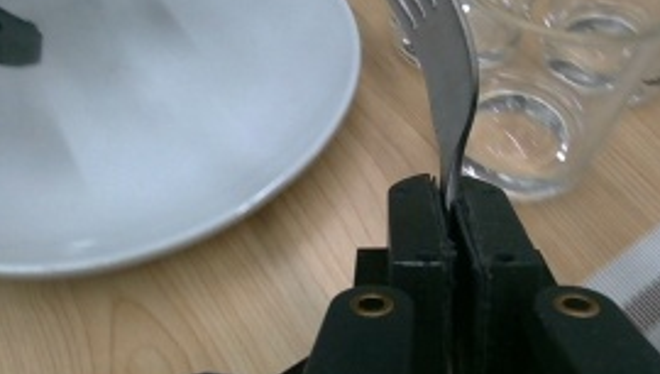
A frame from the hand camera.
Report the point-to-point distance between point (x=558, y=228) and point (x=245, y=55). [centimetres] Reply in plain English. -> A straight line from point (x=558, y=228) to point (x=245, y=55) would be 16.0 centimeters long.
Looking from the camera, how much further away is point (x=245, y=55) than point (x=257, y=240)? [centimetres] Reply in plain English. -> Taking point (x=257, y=240) as the reference, point (x=245, y=55) is farther away by 5.4 centimeters.
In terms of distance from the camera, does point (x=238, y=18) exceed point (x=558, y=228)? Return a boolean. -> True
